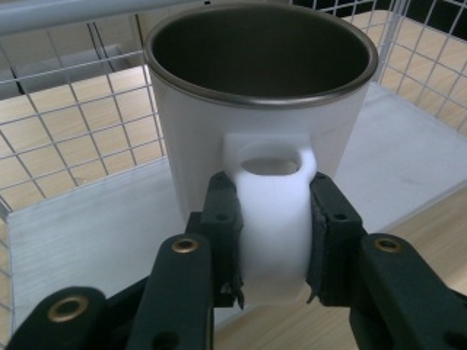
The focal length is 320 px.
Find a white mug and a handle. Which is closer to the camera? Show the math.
White mug: at (263, 67), depth ≈ 18.6 cm
Handle: at (269, 161), depth ≈ 10.4 cm
Comparison: 10.4 < 18.6
Closer: handle
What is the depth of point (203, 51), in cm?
17.4
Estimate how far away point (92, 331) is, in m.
0.052
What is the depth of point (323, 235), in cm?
7.5
